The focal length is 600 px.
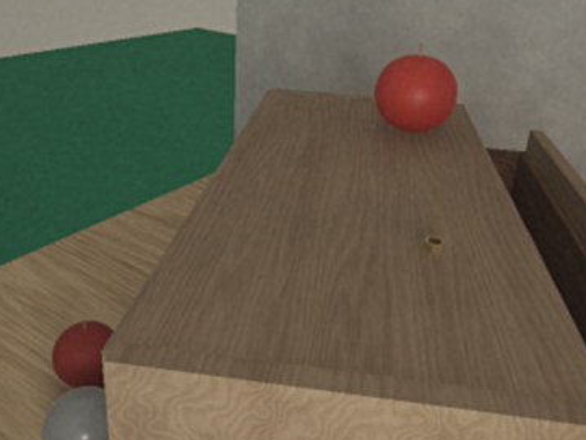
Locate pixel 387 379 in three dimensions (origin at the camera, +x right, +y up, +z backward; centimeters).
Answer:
(3.5, -5.9, -23.1)

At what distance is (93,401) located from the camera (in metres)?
0.49

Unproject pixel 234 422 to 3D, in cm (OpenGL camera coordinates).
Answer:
(-2.2, -7.6, -23.6)

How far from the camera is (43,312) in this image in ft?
2.28

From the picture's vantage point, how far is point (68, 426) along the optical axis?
0.48 metres

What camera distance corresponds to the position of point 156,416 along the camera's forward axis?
0.785ft

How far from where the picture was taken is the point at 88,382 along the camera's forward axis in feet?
1.88

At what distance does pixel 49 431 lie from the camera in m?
0.48

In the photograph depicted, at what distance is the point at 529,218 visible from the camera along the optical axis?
518 millimetres

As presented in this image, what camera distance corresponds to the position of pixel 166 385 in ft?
0.76

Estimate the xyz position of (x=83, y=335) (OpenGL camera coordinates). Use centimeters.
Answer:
(-19.6, -10.6, -57.3)

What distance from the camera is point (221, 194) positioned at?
1.204 ft
